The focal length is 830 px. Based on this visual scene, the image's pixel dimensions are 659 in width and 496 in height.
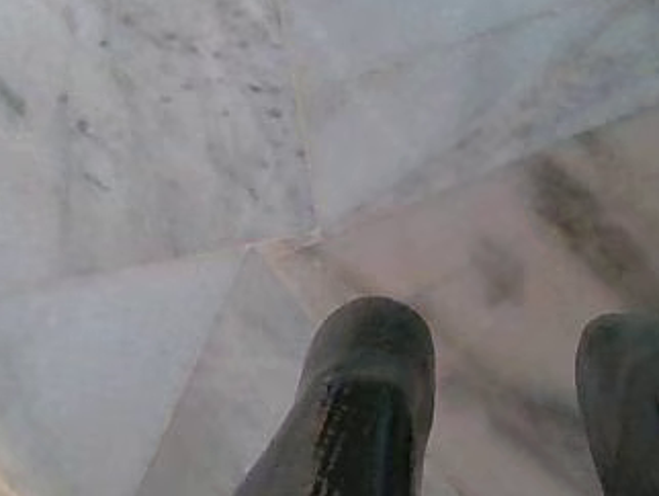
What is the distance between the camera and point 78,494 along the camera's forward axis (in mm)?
628

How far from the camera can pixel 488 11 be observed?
0.669 meters

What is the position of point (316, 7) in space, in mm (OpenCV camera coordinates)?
(-10, -192, 676)

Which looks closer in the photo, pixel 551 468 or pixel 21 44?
pixel 551 468

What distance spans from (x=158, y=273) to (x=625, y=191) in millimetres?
372

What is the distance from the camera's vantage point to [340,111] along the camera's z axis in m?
0.662

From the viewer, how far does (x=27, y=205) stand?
0.665 metres

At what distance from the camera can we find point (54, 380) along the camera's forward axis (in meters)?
0.643

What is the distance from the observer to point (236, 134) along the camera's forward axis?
26.14 inches

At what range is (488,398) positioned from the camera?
2.040 feet

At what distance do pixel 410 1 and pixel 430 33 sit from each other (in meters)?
0.032

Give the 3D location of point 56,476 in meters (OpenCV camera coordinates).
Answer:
(-0.206, 0.173, 0.631)

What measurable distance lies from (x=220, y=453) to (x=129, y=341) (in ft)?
0.363

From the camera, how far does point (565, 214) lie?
0.641 metres

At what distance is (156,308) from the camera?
0.647 m

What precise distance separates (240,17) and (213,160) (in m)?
0.119

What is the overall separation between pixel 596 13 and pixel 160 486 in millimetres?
508

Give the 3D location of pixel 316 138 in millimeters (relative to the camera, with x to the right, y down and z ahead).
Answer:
(-10, -85, 660)

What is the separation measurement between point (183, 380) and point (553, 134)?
1.141 feet
